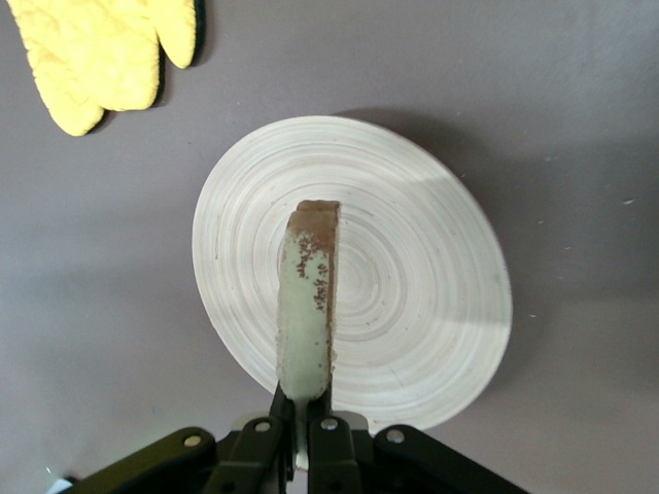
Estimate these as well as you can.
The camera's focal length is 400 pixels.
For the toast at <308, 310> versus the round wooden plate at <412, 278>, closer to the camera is the toast.
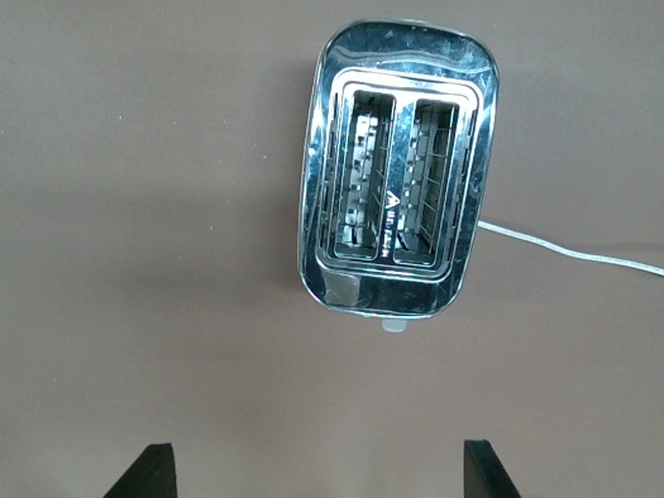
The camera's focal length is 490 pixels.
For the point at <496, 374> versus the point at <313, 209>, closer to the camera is the point at <313, 209>.
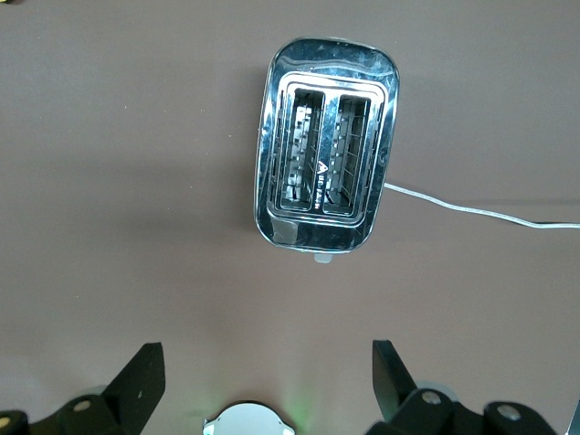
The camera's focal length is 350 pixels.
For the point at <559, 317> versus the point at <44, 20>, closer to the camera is the point at <44, 20>.
